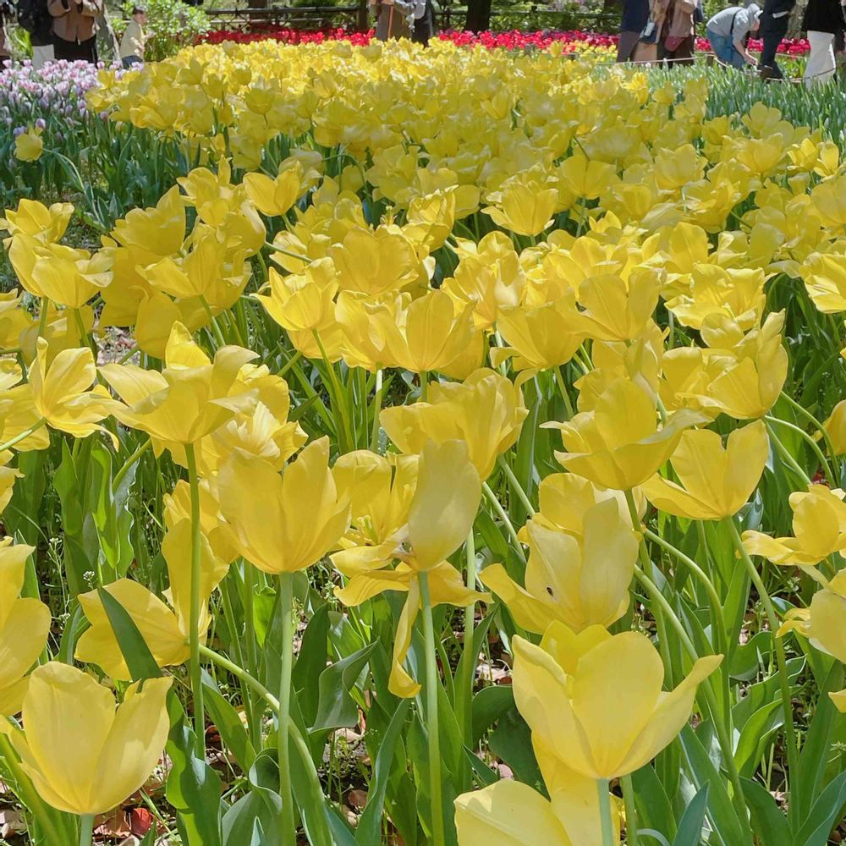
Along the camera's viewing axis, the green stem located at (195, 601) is 88.0 cm out.
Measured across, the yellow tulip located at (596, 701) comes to 9.4 cm.
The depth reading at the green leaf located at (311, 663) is 93.8 cm.
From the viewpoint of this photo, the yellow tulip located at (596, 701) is 81.6 cm away.
